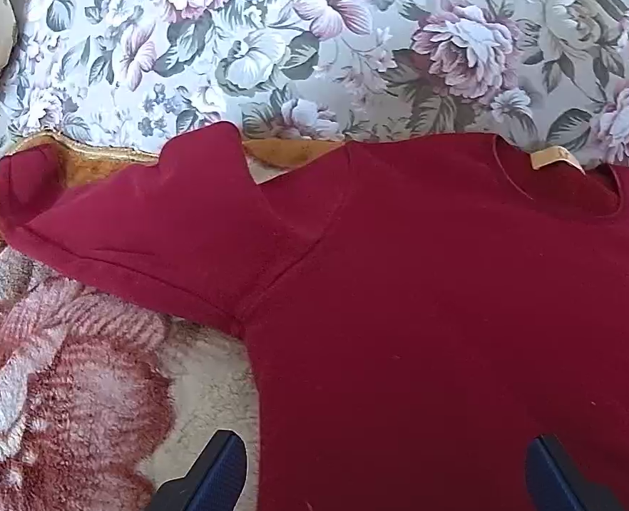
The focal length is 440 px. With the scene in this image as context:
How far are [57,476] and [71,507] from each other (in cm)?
2.2

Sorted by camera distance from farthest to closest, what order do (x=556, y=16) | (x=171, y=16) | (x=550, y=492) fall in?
(x=171, y=16)
(x=556, y=16)
(x=550, y=492)

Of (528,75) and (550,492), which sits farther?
(528,75)

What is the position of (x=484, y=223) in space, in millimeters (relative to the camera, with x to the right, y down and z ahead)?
(102, -22, 253)

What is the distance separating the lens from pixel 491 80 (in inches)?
12.16

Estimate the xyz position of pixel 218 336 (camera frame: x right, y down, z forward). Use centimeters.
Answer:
(-5.4, 4.4, 24.0)

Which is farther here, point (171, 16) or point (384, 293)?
point (171, 16)

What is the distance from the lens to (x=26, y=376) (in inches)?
8.99

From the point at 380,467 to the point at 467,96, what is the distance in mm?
286

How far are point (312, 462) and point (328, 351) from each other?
0.177ft

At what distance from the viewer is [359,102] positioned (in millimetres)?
355

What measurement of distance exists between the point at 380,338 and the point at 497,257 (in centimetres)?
8.2

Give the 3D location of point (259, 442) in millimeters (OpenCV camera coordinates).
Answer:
(-26, 81, 182)

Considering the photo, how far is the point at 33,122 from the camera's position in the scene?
0.438 metres

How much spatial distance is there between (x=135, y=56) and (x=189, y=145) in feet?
0.592

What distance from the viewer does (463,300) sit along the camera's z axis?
0.209m

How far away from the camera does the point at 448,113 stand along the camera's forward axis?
33.8 cm

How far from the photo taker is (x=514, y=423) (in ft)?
0.532

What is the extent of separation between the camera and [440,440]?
0.164 meters

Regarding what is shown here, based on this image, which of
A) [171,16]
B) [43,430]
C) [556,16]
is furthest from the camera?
[171,16]

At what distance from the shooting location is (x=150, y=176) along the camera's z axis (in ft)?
1.028

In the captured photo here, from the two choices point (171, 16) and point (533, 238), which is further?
point (171, 16)

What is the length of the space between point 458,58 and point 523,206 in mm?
132
